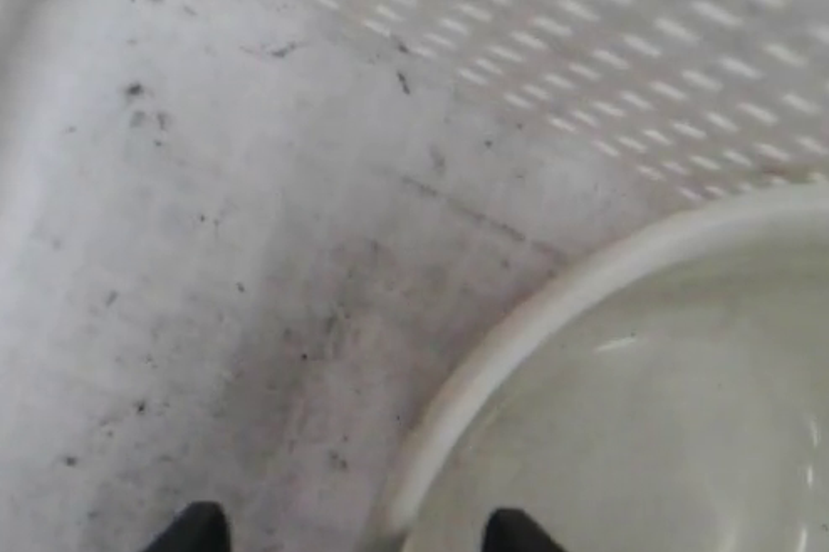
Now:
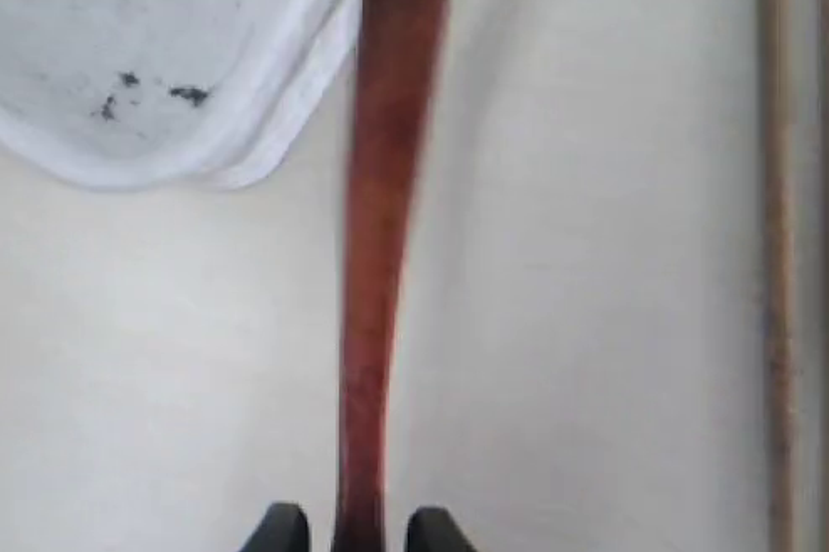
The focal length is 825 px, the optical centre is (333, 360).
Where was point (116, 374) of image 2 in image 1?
out of view
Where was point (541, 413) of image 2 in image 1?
out of view
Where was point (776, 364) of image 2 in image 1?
out of view
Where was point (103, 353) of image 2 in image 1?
out of view
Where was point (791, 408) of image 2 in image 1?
out of view
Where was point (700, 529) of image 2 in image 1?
out of view
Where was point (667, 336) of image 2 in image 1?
out of view
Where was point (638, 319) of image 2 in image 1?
out of view
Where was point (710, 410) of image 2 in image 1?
out of view
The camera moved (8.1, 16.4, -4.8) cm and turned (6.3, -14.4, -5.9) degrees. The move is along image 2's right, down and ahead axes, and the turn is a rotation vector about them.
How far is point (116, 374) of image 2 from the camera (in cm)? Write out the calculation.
In image 1: out of view, so can't triangulate
Depth by eye ≈ 20.6 cm
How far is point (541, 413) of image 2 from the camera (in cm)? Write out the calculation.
In image 1: out of view, so can't triangulate
Depth by eye ≈ 20.1 cm
